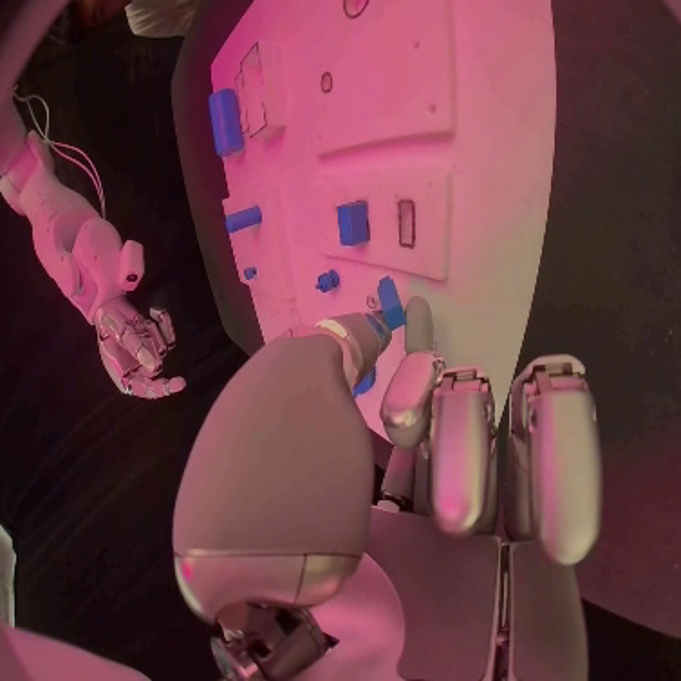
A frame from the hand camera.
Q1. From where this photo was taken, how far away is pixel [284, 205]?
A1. Somewhere near 23.6 cm.

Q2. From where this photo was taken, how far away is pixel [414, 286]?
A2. Somewhere near 16.1 cm.

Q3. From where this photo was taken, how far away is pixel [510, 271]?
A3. Somewhere near 10.9 cm.

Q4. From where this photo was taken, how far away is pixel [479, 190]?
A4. Somewhere near 10.6 cm.

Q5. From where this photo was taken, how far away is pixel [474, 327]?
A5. Somewhere near 13.8 cm.

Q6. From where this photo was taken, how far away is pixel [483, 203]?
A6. Somewhere near 10.7 cm.

